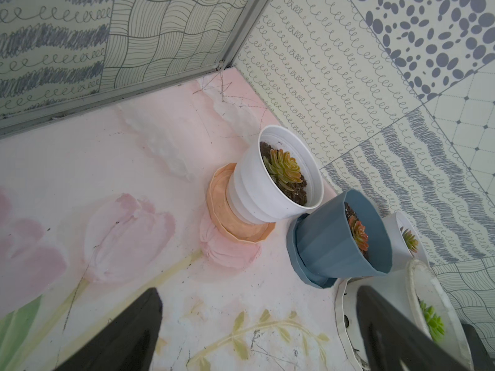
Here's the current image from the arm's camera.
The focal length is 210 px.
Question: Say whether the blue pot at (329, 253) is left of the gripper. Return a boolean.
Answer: False

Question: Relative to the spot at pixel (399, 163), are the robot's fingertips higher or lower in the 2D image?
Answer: Lower

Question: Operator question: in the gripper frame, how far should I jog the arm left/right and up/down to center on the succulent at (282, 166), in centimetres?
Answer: right 3.4, down 3.1

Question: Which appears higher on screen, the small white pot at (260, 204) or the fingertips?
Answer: The small white pot at (260, 204)

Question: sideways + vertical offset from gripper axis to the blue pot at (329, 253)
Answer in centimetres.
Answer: right 11.2, down 15.7

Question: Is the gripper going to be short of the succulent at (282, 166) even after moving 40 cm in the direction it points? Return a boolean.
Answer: False

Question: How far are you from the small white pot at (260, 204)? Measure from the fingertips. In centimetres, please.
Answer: 18.6

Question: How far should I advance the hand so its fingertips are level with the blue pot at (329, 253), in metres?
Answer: 0.183

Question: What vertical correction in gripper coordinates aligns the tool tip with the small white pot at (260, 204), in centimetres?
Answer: down 6.5

